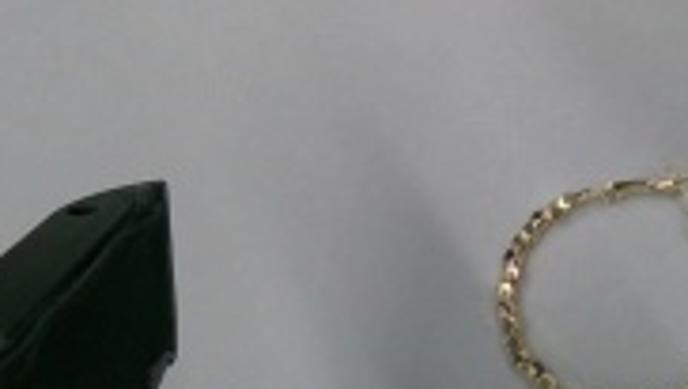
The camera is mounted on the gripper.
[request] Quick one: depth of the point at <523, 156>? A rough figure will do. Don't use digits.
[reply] Fifteen centimetres
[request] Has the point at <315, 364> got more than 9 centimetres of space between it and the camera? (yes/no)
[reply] Yes
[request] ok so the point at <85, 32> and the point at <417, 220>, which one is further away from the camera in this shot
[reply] The point at <85, 32>
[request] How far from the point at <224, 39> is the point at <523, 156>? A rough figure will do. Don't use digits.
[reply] Seven centimetres
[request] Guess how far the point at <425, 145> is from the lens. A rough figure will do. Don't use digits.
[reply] Sixteen centimetres
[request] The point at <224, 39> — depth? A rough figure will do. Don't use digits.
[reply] Eighteen centimetres
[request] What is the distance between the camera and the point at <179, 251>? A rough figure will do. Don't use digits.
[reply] Sixteen centimetres
